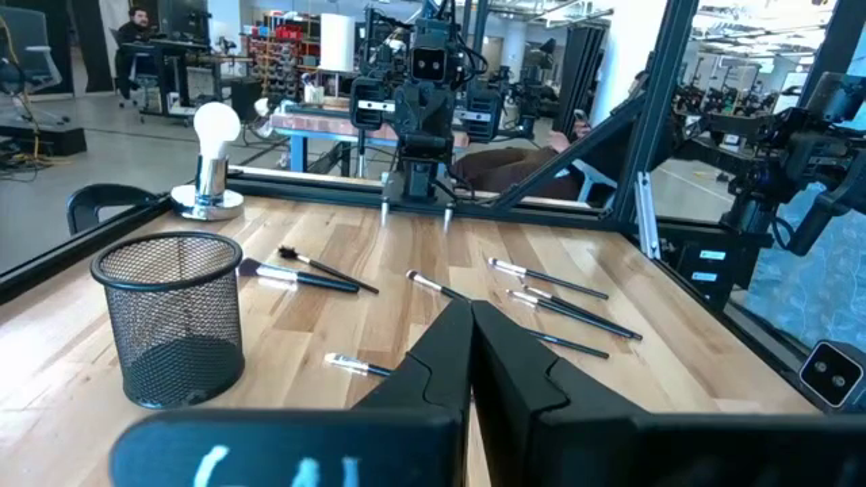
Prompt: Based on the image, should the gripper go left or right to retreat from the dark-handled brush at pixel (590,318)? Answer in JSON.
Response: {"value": "left"}

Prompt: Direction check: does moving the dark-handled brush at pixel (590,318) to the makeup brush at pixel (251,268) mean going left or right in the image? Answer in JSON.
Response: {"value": "left"}

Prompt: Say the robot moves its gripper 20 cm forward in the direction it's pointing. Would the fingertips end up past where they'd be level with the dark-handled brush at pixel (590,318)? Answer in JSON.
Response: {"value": false}

